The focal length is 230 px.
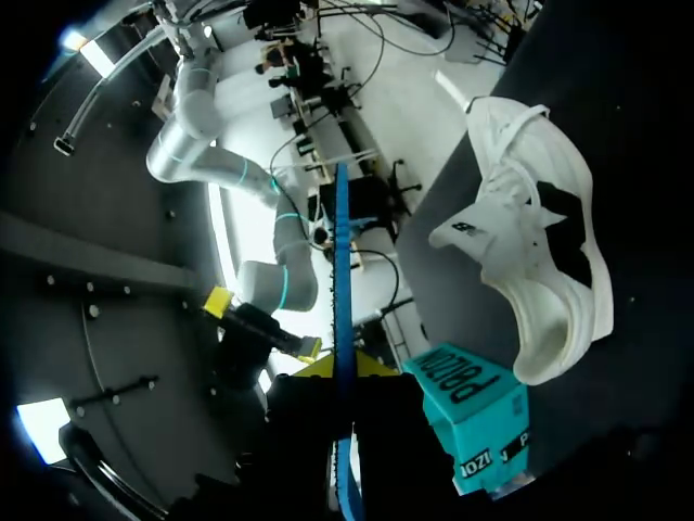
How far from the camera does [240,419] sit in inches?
102.66

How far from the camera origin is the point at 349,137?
3.48 m

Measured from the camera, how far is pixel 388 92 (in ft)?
5.66

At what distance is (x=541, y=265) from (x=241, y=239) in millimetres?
3700

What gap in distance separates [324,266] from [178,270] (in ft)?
6.79

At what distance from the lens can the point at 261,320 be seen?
0.27 meters

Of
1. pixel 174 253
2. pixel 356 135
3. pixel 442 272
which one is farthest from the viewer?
pixel 356 135

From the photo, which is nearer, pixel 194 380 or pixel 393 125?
pixel 393 125

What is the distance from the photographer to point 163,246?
2.56m

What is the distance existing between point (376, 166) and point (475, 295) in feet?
9.74

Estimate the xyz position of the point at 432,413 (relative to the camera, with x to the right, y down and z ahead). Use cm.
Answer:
(28.7, 49.6, 62.3)

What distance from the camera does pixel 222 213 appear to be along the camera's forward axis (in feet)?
11.08

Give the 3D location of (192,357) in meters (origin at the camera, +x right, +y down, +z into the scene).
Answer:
(-2.108, 1.239, 2.415)

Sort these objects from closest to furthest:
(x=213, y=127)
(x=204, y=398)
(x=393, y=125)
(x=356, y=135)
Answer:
(x=213, y=127) → (x=393, y=125) → (x=204, y=398) → (x=356, y=135)

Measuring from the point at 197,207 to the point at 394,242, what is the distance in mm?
3175

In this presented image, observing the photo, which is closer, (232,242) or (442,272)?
(442,272)

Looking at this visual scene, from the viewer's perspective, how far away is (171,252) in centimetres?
277.3

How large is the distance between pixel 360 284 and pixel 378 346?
0.90 metres

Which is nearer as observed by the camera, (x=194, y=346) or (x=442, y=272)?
(x=442, y=272)

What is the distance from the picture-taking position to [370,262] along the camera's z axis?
3.22m

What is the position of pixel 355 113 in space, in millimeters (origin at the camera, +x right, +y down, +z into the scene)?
(115, -2283, 2872)

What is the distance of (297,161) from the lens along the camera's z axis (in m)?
3.35

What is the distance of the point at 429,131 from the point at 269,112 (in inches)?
144.04
